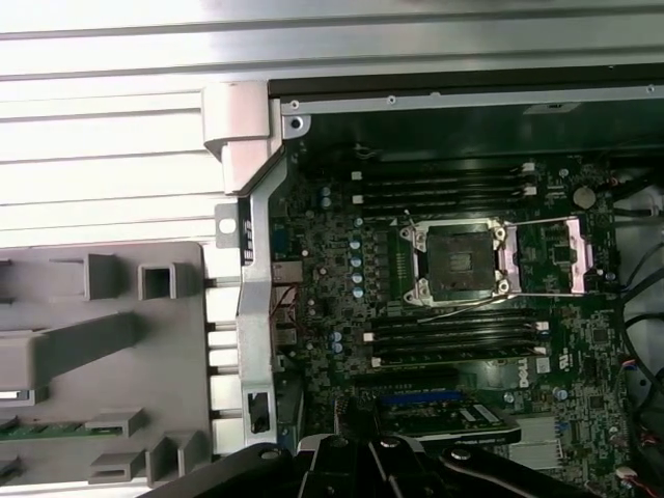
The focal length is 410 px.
Find the real distance, not the image one, between pixel 221,360 and pixel 286,117.
24.4cm
Camera-to-pixel 144,117 range?
37.7cm
Pixel 441,258 — depth?
35.7cm
